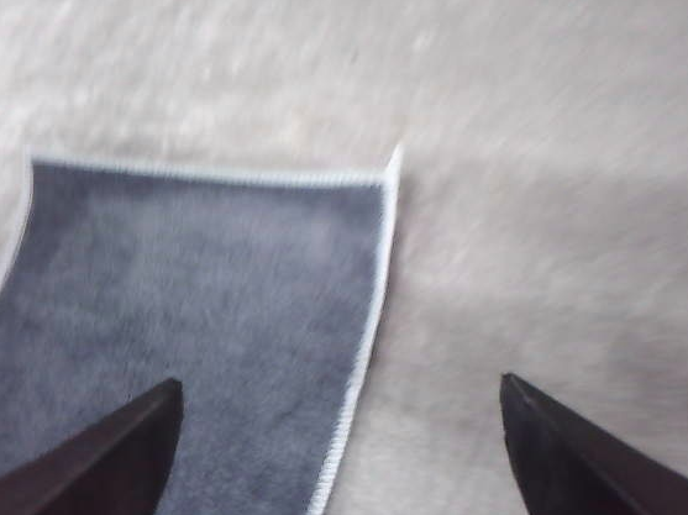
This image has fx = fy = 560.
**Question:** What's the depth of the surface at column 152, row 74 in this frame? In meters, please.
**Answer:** 0.384 meters.

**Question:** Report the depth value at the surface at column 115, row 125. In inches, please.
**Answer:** 14.8 inches.

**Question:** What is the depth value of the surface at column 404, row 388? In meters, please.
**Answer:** 0.230 meters.

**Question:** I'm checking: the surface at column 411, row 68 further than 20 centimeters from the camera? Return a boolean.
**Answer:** True

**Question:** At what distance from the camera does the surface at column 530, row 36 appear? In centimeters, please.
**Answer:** 28.0 centimeters.

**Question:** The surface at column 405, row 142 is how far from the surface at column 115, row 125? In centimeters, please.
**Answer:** 21.0 centimeters.

